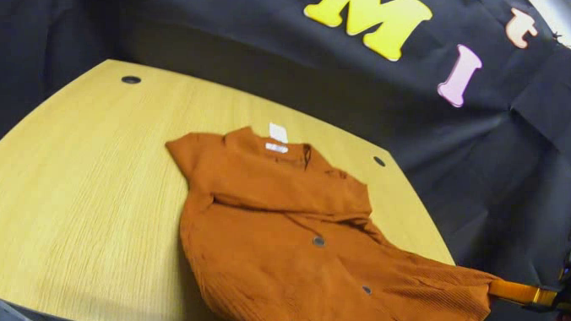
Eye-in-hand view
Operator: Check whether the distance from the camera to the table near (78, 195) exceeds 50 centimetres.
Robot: nope
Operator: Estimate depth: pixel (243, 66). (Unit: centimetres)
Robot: Somewhere near 75.1 centimetres.
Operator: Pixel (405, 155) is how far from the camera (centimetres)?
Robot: It's about 106.5 centimetres away.
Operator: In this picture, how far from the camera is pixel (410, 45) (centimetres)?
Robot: Roughly 72.4 centimetres.
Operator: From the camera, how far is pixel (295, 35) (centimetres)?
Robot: Somewhere near 69.1 centimetres.
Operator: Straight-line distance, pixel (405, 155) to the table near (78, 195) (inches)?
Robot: It comes to 43.6 inches.
